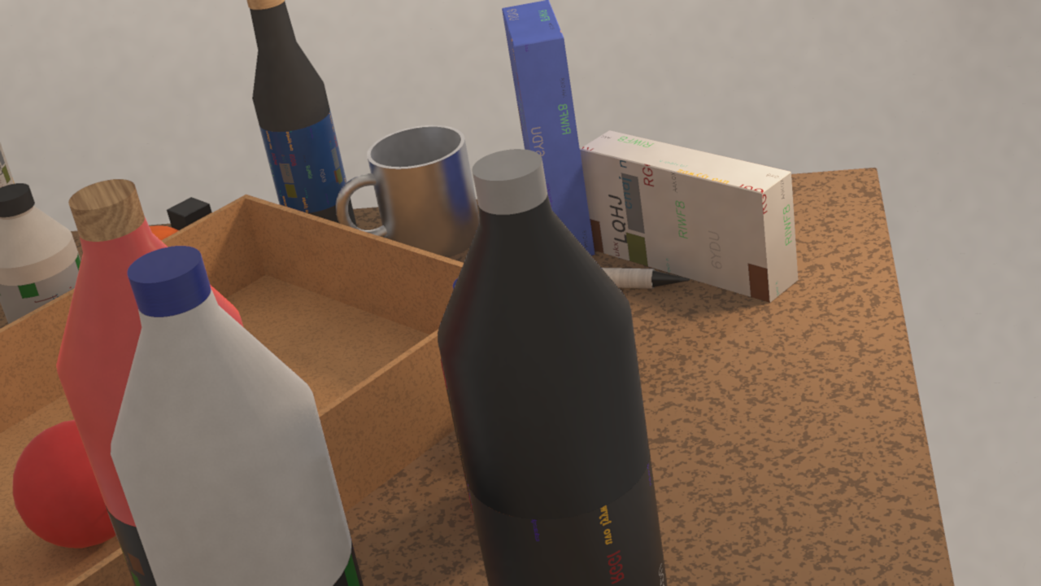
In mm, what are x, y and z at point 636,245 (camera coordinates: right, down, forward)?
(90, -37, 1167)

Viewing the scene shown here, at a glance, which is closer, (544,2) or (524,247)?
(524,247)

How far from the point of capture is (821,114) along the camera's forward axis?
9.854 ft

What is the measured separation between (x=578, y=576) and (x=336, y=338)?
0.490m

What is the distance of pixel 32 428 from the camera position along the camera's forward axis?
3.590ft

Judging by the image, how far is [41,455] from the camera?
0.921 meters

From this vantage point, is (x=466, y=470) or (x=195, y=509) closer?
(x=195, y=509)

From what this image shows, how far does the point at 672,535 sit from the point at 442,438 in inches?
7.57

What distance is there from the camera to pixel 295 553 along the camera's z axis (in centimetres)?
63.4

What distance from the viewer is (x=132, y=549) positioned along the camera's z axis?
728 mm

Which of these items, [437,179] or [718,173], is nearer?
[718,173]

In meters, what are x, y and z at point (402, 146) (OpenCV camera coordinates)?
(-0.099, -0.124, 1.261)

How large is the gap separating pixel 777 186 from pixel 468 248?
289 millimetres

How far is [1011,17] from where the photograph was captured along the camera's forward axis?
328.7 cm

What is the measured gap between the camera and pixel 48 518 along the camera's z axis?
0.917 meters

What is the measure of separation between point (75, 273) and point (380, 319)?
9.11 inches

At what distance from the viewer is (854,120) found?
295.9 cm

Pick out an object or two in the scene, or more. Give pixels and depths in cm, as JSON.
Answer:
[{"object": "bottle", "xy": [294, 117], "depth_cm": 121.0}]
